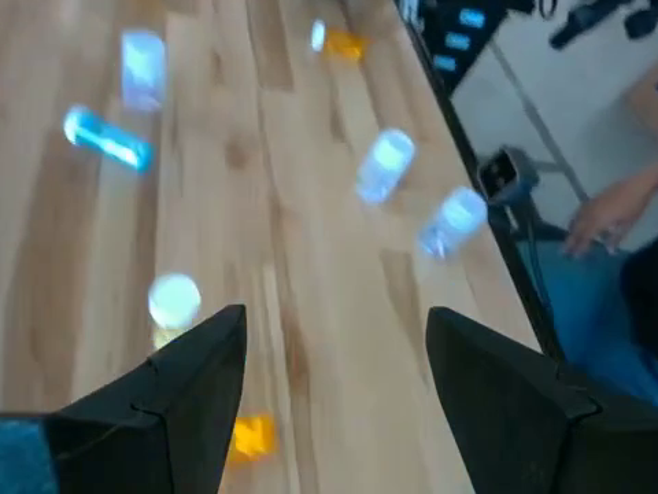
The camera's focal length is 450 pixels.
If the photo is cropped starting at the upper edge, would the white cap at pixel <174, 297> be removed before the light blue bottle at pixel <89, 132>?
no

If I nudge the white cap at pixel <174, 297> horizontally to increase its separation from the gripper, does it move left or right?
left

